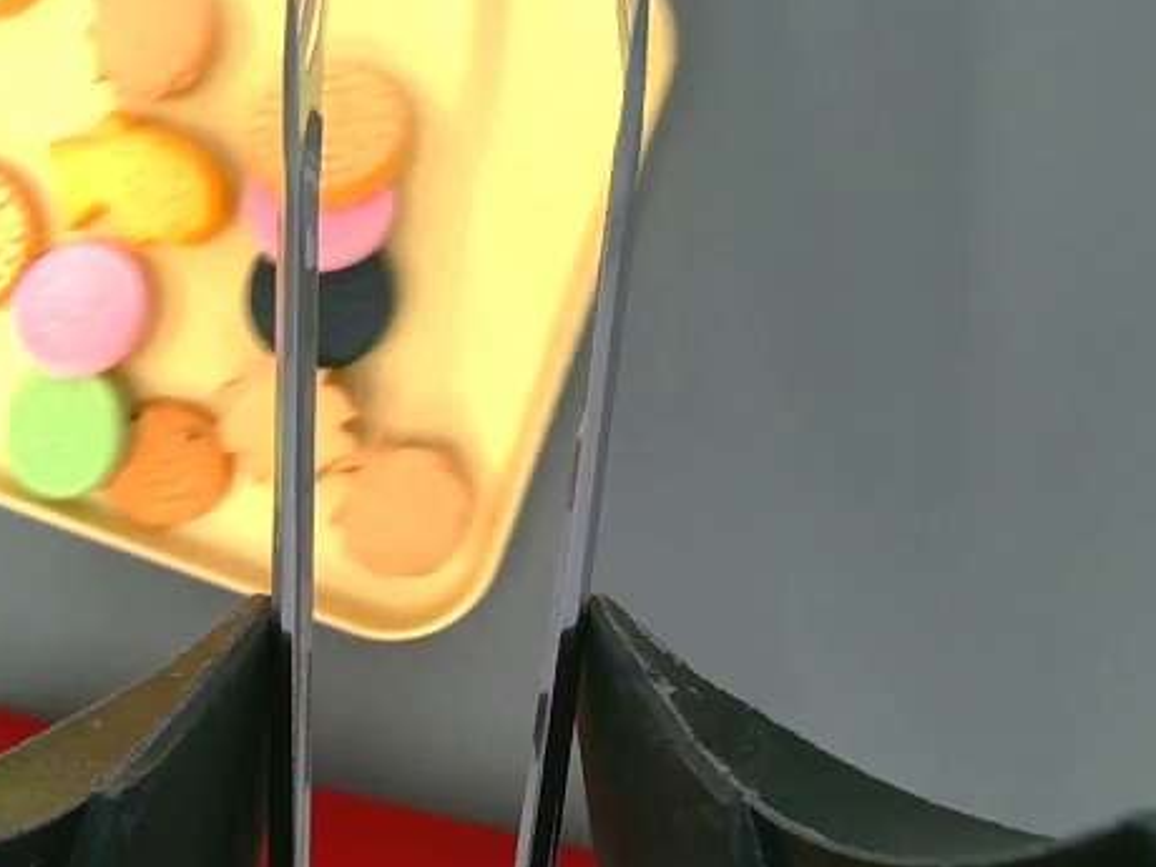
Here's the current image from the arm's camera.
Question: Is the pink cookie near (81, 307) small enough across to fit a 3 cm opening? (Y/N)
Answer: N.

